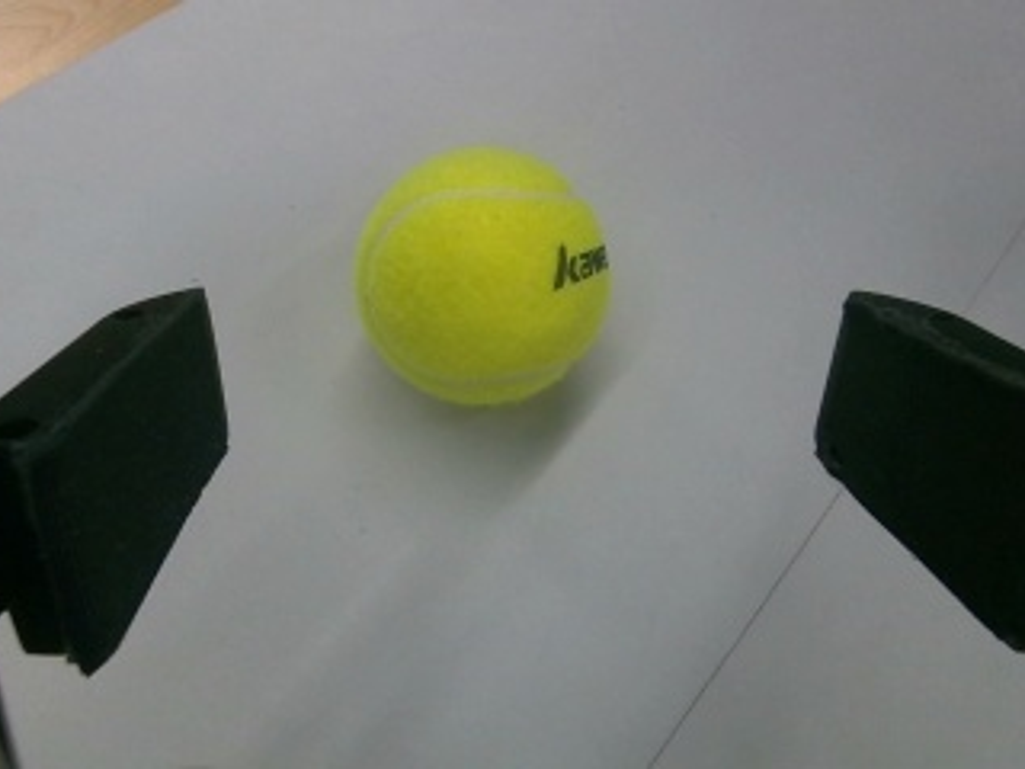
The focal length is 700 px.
Q: The tennis ball at pixel [485, 273] less wide than 2.7 centimeters? (Y/N)
A: N
Q: Give the depth of the worktop at pixel [757, 193] relative to the camera. In centimetres, please. Answer in a sentence.
A: The camera is separated from the worktop at pixel [757, 193] by 24.7 centimeters.
Q: how far between the worktop at pixel [757, 193] and the tennis ball at pixel [485, 273]
In centimetres, please. Answer in a sentence.
A: The actual distance between the worktop at pixel [757, 193] and the tennis ball at pixel [485, 273] is close to 14.2 centimeters.
